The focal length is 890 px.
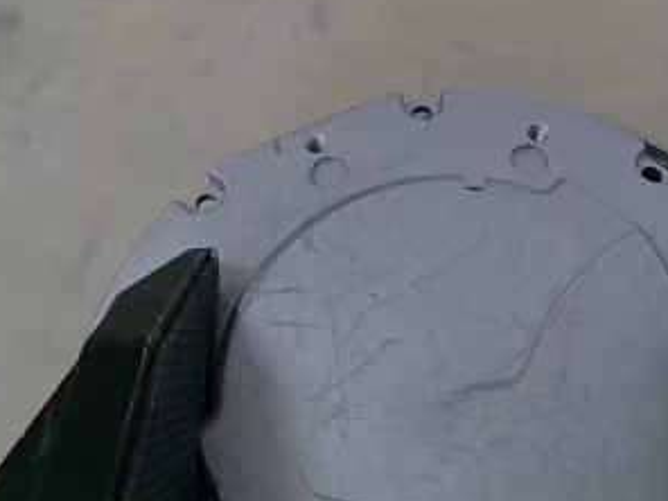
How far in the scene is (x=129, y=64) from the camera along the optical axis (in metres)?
0.191

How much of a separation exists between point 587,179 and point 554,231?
0.45 inches

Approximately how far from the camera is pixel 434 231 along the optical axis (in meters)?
0.105

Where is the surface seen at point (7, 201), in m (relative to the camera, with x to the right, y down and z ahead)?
(-0.065, -0.010, 0.179)

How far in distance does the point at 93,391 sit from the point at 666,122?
0.121m

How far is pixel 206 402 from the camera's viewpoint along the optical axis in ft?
0.319

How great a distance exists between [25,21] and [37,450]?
15.3cm

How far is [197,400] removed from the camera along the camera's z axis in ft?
0.310

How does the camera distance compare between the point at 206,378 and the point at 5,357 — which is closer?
the point at 206,378

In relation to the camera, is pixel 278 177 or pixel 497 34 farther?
pixel 497 34

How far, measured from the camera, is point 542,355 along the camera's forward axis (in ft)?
0.316

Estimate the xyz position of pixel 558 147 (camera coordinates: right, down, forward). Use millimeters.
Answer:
(29, -13, 114)

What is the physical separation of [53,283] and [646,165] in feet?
0.352

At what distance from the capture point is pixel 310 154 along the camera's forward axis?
11.7 cm

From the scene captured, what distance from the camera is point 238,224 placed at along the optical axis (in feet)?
0.367

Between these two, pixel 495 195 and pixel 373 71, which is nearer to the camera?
pixel 495 195

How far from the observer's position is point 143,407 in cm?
7.9
